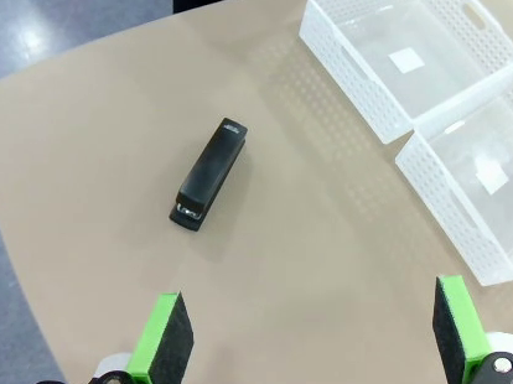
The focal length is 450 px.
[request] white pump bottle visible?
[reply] Nope
[request] How wide does the hand have to open to take the stapler?
[reply] 32 mm
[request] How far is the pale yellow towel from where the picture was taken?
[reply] Can't see any pale yellow towel
